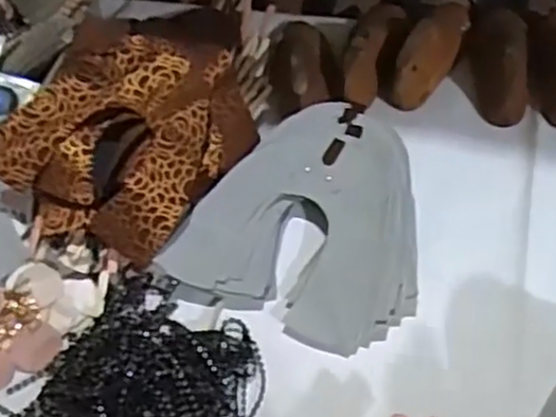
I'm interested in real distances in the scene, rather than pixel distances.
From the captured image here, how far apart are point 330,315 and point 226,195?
0.13m

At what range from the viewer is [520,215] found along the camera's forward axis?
57.9 centimetres

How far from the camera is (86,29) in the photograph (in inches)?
25.00

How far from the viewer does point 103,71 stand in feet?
1.93

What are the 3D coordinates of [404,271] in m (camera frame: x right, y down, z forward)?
(0.095, 0.047, 0.547)

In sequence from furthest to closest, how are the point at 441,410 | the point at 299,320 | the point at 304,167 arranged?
the point at 304,167 → the point at 299,320 → the point at 441,410

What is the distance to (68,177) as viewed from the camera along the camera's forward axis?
0.56 metres

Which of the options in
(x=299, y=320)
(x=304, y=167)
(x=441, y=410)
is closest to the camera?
(x=441, y=410)

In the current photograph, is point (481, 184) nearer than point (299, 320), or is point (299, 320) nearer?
point (299, 320)

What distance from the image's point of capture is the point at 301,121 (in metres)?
0.62

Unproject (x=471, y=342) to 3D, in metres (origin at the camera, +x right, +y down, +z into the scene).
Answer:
(0.138, 0.095, 0.516)

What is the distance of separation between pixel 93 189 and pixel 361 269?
0.21 meters

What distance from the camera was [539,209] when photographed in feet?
1.91

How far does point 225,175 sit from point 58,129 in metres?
0.13

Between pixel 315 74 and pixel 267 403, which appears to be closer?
pixel 267 403

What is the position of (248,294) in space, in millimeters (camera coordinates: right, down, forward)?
(-22, 64, 546)

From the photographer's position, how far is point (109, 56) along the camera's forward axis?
590 millimetres

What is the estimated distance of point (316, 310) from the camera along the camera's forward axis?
53.6 cm

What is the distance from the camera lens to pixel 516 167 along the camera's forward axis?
60.6cm

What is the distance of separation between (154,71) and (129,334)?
0.709 feet

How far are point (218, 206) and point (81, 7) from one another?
23.2 centimetres

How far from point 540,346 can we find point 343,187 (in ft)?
0.62

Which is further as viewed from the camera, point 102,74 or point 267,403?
point 102,74
